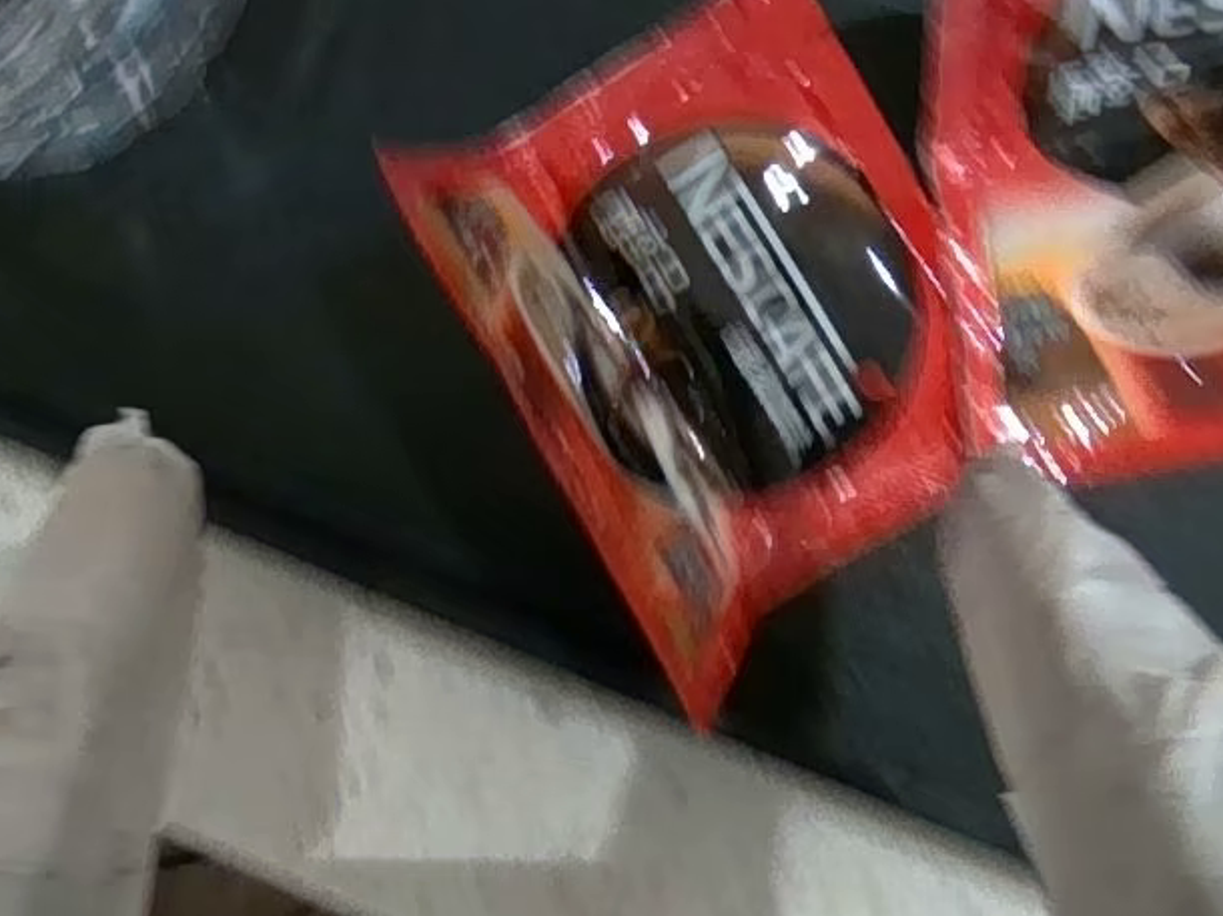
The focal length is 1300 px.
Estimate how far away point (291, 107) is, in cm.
14.7
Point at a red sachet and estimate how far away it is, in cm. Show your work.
Location: (680, 227)
Endpoints: (589, 73), (860, 549)
Size in the image = √((860 - 589)² + (549 - 73)²) = 548 px
Real size ≈ 6.0 cm
Depth = focal length · real size / size in the image = 1300 · 6.0 / 548 = 14.2 cm
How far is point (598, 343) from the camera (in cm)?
14.1
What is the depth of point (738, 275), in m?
0.141
